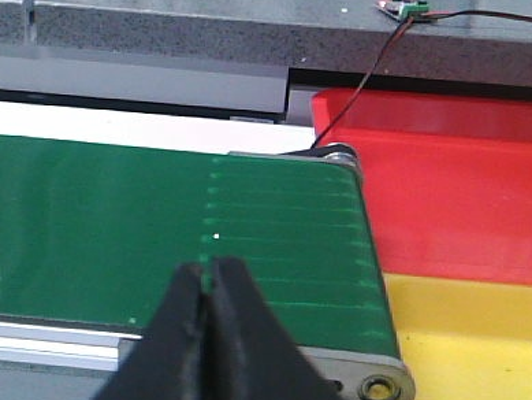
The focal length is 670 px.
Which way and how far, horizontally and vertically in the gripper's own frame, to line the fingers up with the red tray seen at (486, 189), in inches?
Shift 8.2 inches to the right and 6.0 inches down.
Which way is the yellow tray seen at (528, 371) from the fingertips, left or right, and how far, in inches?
About 6.3 inches to the right.
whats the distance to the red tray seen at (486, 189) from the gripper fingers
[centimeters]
44.9 centimeters in a straight line.
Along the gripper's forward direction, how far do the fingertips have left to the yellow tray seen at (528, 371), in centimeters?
That'd be 18.4 centimeters.
